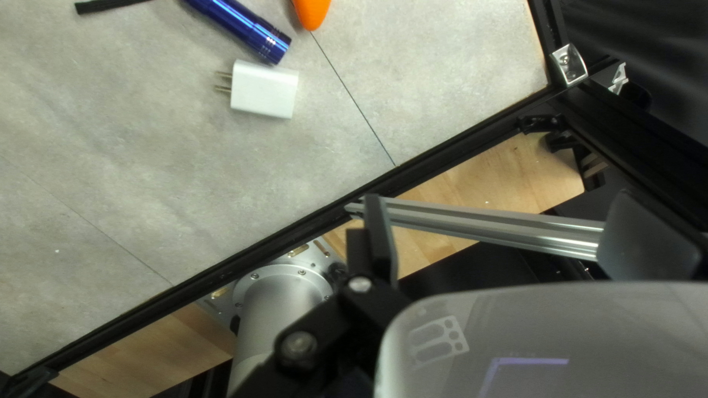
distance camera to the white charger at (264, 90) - 32 cm.
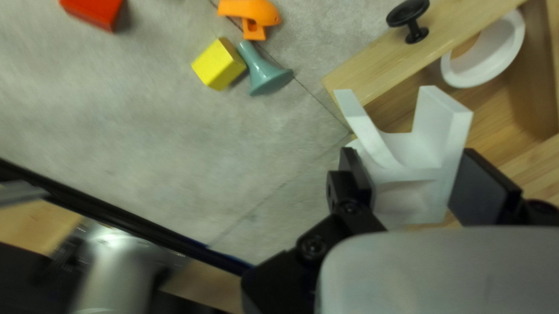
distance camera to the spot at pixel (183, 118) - 38 cm.
